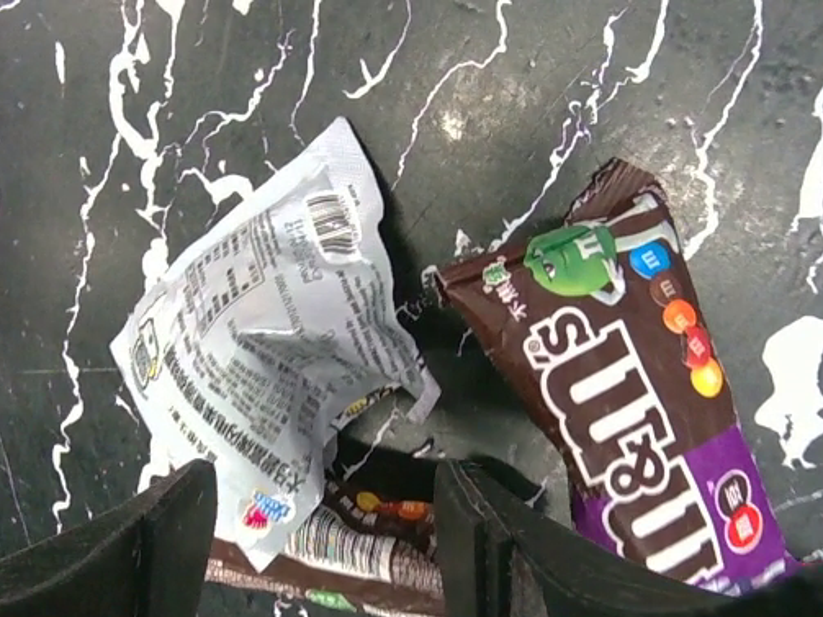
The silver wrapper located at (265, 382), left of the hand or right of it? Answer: Left.
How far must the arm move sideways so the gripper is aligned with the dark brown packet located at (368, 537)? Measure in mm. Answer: 10 mm right.
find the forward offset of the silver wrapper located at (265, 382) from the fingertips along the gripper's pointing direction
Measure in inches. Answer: 0.9 in.
